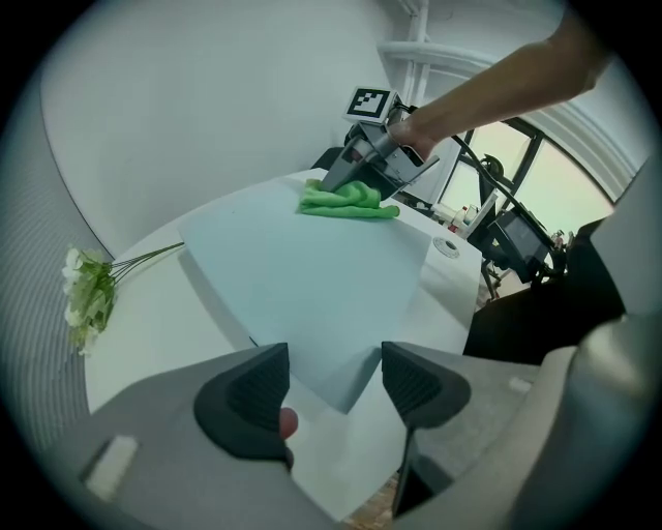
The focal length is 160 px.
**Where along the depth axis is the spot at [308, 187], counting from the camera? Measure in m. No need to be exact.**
0.25 m.

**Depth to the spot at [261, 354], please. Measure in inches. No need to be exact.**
3 in.

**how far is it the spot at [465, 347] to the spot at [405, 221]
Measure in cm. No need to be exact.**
28 cm.

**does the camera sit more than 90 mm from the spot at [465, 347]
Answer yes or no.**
Yes.

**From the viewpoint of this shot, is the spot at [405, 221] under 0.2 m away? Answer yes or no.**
No.

